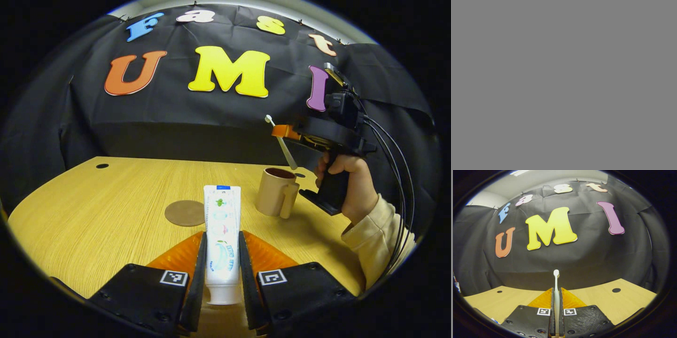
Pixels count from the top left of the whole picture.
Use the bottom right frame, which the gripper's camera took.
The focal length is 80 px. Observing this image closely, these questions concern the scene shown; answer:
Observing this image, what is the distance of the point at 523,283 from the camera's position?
46.6cm

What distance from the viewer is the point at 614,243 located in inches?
15.67

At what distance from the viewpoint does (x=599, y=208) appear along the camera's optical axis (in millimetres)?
400

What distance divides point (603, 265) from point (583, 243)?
0.625 feet

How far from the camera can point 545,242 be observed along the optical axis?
1.539 ft

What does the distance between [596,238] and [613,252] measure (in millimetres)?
148

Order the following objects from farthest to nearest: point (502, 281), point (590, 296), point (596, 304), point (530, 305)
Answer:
1. point (502, 281)
2. point (590, 296)
3. point (596, 304)
4. point (530, 305)

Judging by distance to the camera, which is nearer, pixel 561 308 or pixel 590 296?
pixel 561 308

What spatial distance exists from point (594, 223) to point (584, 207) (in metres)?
0.173

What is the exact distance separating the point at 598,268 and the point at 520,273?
1.776 feet

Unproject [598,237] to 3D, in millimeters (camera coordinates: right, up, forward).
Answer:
(202, 116, 412)

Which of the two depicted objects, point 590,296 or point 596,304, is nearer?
point 596,304

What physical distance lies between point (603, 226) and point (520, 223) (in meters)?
0.647

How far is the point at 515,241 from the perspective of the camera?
50.2cm

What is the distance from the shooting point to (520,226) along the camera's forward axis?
51.3 centimetres

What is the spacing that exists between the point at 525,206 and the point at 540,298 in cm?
83.0

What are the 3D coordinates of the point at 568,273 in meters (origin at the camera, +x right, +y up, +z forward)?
(0.019, -0.136, 0.441)

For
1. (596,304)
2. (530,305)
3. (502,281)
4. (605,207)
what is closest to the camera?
(530,305)

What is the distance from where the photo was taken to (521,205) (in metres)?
0.532

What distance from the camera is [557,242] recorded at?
456 mm

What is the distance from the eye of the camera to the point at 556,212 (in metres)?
0.476

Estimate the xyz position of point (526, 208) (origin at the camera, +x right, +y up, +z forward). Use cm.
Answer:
(-35.1, 49.7, 52.1)

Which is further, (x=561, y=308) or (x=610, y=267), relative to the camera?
(x=610, y=267)
